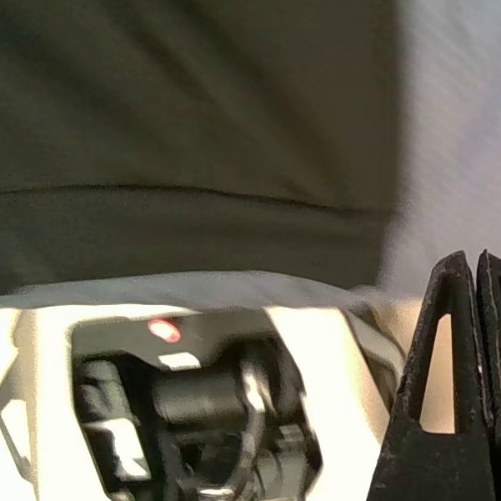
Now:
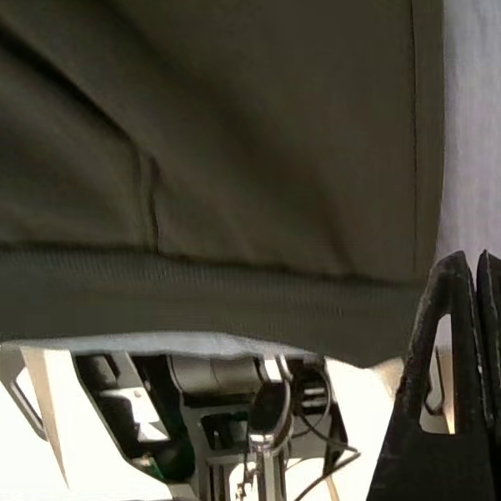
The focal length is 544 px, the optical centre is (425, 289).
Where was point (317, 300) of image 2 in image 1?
[316, 228]
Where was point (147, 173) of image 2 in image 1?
[209, 129]
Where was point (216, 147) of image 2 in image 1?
[257, 111]
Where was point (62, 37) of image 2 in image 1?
[168, 37]
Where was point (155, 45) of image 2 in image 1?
[225, 46]
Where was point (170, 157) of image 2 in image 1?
[226, 117]
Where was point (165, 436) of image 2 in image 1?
[145, 472]
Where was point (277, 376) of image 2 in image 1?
[260, 405]
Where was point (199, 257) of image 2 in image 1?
[236, 193]
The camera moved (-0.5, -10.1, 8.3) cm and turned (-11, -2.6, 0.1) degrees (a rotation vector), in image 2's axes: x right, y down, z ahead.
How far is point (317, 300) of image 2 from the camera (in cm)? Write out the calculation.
Same point in image 1: (316, 228)
Lens distortion: small
Corrected for the turn = (316, 228) rotated by (11, 2.6, -0.1) degrees = (337, 120)
Parallax in y = 120 - 300 = -180 px
Pixels from centre = 120 - 289 = -169 px
Depth = (focal length * move down - pixels from centre * move ahead) / parallax = (544 * (-10.1) - (-169) * 8.3) / (-180) = (-5494.4 - (-1402.7)) / (-180) = -4091.7 / (-180) = 22.7 cm
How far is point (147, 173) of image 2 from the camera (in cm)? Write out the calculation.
Same point in image 1: (209, 129)
Lens distortion: small
Corrected for the turn = (209, 129) rotated by (11, 2.6, -0.1) degrees = (221, 12)
Parallax in y = 12 - 173 = -161 px
Pixels from centre = 12 - 289 = -277 px
Depth = (focal length * move down - pixels from centre * move ahead) / parallax = (544 * (-10.1) - (-277) * 8.3) / (-161) = (-5494.4 - (-2299.1)) / (-161) = -3195.3 / (-161) = 19.8 cm
